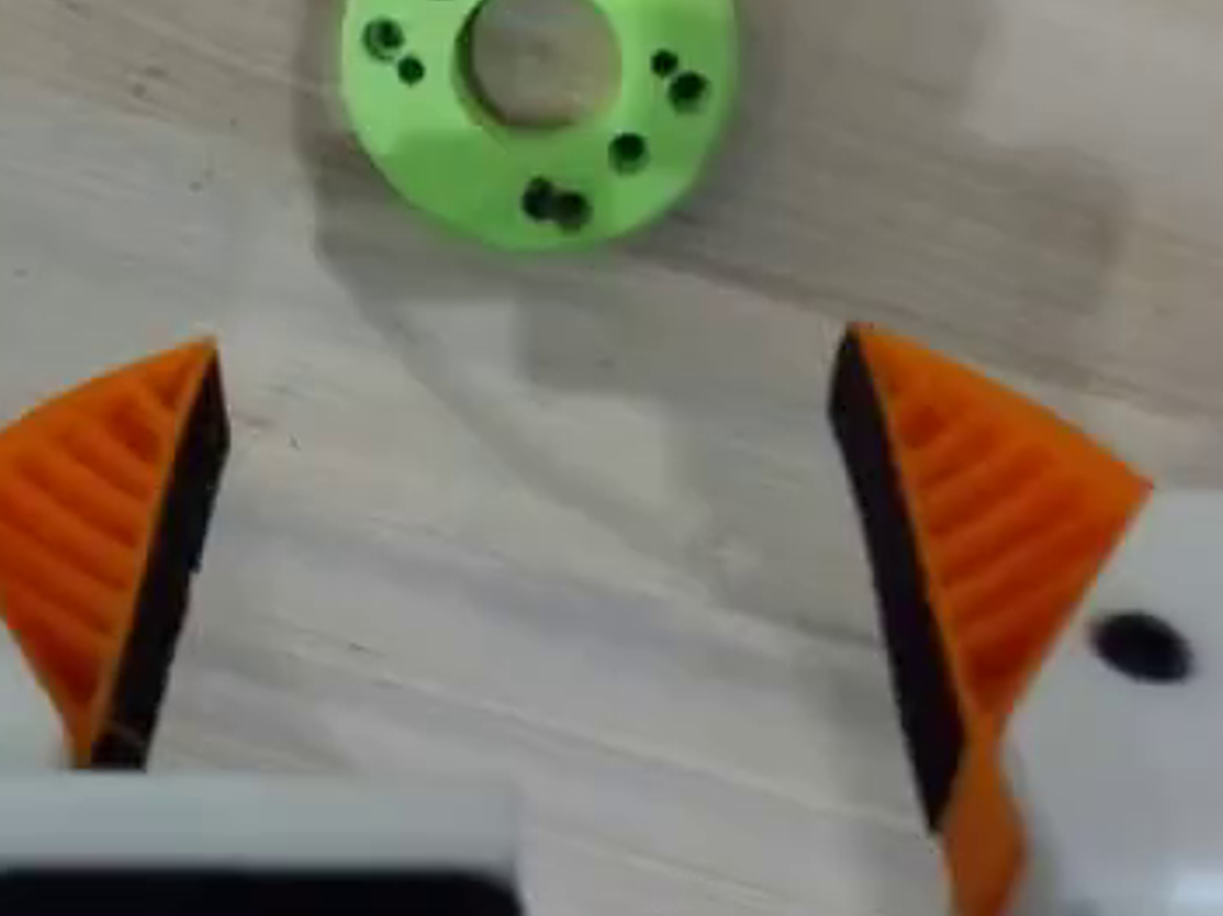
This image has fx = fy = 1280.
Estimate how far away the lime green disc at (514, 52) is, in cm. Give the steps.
Real size ≈ 8.7 cm
Edge pixels: (344, 52), (735, 52)
Apparent size = 735 - 344 = 391 px
Depth = focal length * real size / apparent size = 1280 * 8.7 / 391 = 28.5 cm
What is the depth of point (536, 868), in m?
0.40
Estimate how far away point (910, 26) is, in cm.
29.2
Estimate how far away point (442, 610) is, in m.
0.36
